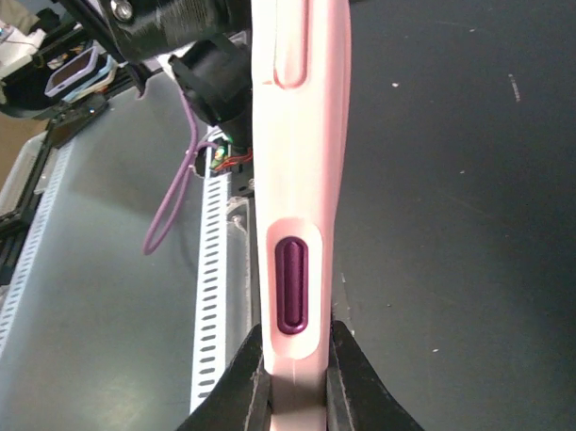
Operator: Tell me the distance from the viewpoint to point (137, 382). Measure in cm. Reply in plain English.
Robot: Its depth is about 40.0 cm.
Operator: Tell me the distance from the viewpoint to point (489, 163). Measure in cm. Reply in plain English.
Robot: Its depth is about 35.5 cm.
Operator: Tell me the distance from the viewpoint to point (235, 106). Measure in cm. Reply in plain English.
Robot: Its depth is about 41.3 cm.
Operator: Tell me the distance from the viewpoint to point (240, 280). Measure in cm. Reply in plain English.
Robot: Its depth is about 41.0 cm.
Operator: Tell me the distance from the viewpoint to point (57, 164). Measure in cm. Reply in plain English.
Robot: Its depth is about 74.9 cm.
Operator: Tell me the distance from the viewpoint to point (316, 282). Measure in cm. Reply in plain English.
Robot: Its depth is about 6.2 cm.
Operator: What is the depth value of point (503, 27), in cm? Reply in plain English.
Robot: Close to 43.2 cm.
